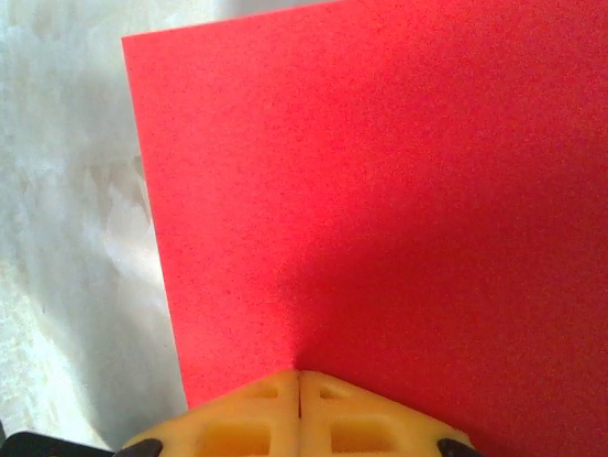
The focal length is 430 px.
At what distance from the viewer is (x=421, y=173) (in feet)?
0.224

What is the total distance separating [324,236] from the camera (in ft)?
0.267

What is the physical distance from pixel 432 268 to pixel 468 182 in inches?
0.59

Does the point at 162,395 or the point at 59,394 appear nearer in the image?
the point at 162,395

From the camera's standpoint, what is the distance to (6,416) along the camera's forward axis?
33.7 cm

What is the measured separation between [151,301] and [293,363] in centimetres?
6.9

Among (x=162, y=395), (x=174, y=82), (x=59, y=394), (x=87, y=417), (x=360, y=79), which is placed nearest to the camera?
(x=360, y=79)

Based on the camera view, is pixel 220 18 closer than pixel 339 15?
No

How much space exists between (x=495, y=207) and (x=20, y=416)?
0.356 metres

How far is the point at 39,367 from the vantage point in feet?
0.815

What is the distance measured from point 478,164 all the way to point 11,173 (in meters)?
0.259

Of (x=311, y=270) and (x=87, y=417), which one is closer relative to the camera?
(x=311, y=270)

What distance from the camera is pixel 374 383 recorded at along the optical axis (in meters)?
0.082

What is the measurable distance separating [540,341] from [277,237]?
0.162 ft

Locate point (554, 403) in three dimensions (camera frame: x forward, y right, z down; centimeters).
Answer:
(6.5, 3.7, 2.6)

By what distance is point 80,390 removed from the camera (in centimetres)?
20.2

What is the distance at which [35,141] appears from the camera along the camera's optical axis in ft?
0.663

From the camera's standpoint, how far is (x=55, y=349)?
0.222 meters

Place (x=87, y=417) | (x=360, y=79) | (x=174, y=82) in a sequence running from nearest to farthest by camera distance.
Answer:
(x=360, y=79), (x=174, y=82), (x=87, y=417)

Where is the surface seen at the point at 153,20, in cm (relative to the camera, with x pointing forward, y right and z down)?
(12.0, -4.2, -5.8)

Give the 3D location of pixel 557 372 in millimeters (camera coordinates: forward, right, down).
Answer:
(63, 37, 21)

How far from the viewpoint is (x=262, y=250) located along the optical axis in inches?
3.60

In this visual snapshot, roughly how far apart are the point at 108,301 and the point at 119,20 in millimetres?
100
